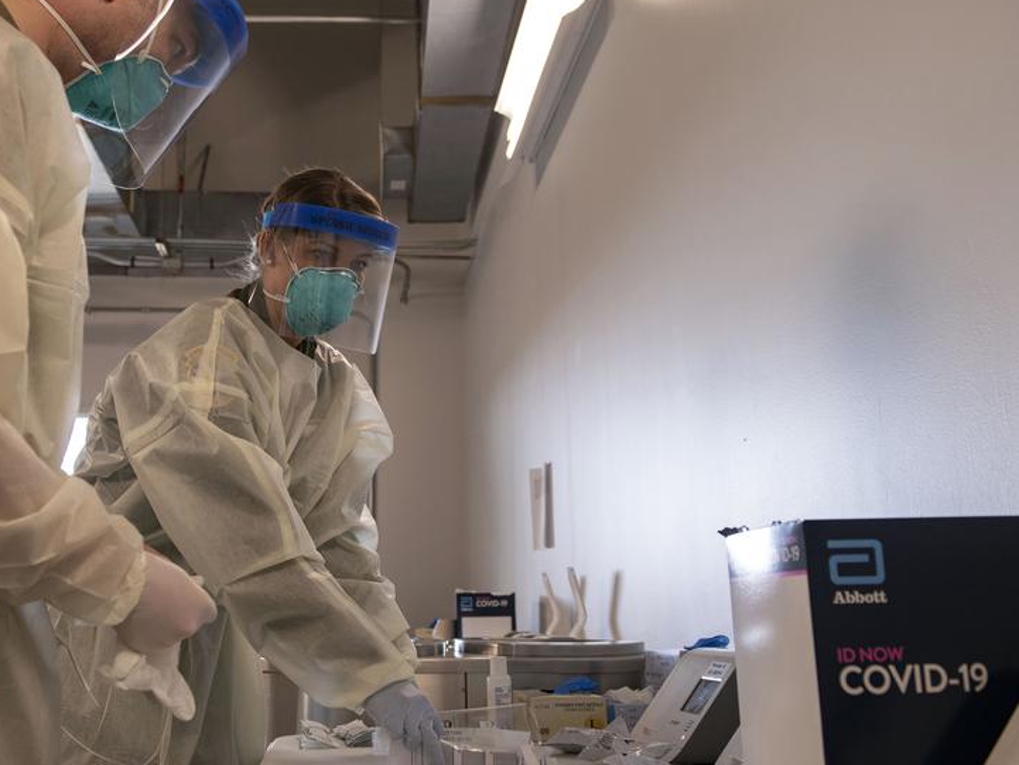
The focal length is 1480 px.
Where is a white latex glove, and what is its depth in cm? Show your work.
Location: (166, 610)
Edge pixels: (142, 652), (184, 571)
Apparent size = sqrt((184 - 142)**2 + (652 - 571)**2) = 91 px
Physical size ~ 8.8 cm
Depth = focal length * physical size / apparent size = 1480 * 8.8 / 91 = 143.1 cm
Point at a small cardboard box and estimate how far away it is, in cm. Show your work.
Location: (564, 713)
Edge pixels: (527, 717), (607, 709)
Apparent size = sqrt((607 - 527)**2 + (717 - 709)**2) = 80 px
Physical size ~ 11.1 cm
Depth = focal length * physical size / apparent size = 1480 * 11.1 / 80 = 205.3 cm
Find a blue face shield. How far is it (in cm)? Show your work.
Location: (335, 275)
Edge pixels: (322, 207), (351, 349)
Apparent size = sqrt((351 - 322)**2 + (349 - 207)**2) = 145 px
Physical size ~ 21.5 cm
Depth = focal length * physical size / apparent size = 1480 * 21.5 / 145 = 219.4 cm
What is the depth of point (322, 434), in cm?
215.8
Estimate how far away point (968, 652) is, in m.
1.25
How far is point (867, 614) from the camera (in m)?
1.25
